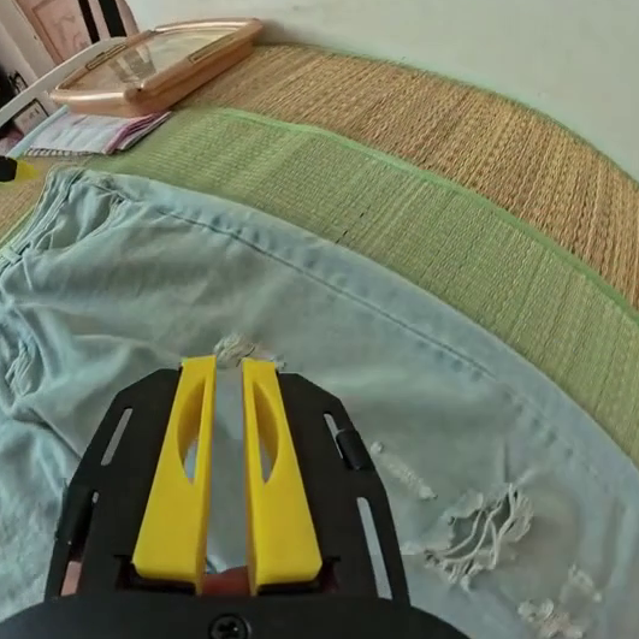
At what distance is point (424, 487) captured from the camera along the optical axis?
0.702ft

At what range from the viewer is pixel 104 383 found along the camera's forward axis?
213mm

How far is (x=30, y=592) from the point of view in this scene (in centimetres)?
14.7

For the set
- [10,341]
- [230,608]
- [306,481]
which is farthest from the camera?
[10,341]

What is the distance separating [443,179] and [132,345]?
1.156 ft

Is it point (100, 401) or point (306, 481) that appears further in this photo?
point (100, 401)

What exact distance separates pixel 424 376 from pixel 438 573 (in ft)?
0.461

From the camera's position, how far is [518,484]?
8.42 inches

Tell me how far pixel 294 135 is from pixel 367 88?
169mm

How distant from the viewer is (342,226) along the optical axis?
326mm

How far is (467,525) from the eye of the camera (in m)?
0.200

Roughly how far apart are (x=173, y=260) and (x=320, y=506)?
11.08 inches

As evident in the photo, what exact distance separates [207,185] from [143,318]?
183mm

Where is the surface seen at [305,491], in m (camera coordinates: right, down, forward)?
(-0.002, 0.038, 0.070)

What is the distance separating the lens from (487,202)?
0.341 m

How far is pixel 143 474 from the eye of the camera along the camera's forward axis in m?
0.063

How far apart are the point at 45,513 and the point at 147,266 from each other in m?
0.246

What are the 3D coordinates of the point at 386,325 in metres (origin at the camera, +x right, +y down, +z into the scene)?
(0.054, 0.004, 0.270)

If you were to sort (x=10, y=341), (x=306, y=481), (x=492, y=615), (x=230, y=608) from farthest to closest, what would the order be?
(x=10, y=341) > (x=492, y=615) > (x=306, y=481) > (x=230, y=608)

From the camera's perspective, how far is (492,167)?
371 millimetres

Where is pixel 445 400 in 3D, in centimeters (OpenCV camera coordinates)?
(9.6, 5.6, 24.4)

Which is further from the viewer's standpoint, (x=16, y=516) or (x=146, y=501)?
(x=16, y=516)

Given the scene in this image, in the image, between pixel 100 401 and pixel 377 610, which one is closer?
pixel 377 610
